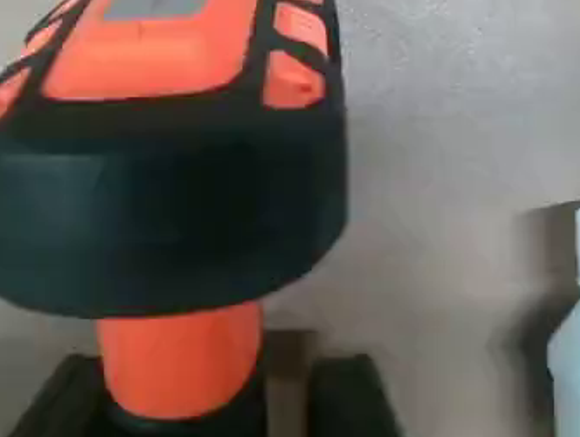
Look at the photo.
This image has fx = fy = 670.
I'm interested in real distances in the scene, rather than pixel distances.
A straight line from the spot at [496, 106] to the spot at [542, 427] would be ten centimetres long.
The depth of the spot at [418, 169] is nineteen centimetres.
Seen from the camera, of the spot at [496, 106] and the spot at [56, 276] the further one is the spot at [496, 106].
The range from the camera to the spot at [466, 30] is eighteen centimetres.
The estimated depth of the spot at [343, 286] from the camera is twenty centimetres.
